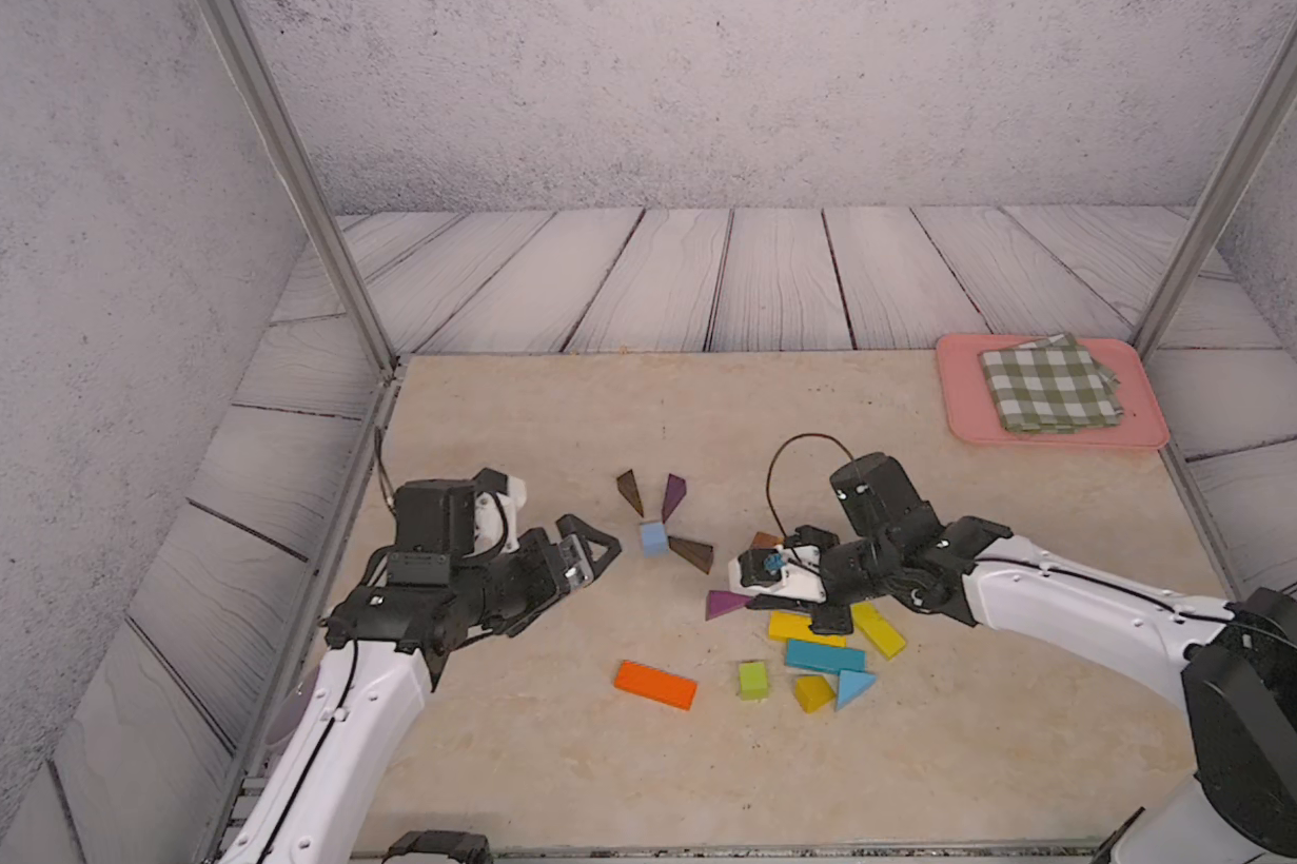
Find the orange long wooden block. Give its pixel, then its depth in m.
(632, 679), 0.915 m
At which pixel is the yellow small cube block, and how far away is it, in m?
(813, 693), 0.874 m
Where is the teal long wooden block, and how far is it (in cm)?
(806, 655), 91.9 cm
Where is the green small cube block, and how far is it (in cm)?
(753, 679), 88.0 cm
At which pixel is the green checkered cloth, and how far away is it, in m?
(1046, 384), 1.180 m
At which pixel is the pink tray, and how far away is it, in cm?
(965, 385), 119.9 cm
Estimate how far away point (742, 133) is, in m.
0.999
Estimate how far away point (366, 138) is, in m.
0.997
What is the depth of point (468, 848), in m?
0.661
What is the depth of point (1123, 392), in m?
1.179
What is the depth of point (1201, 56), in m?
0.924
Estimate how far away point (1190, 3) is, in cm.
88.1
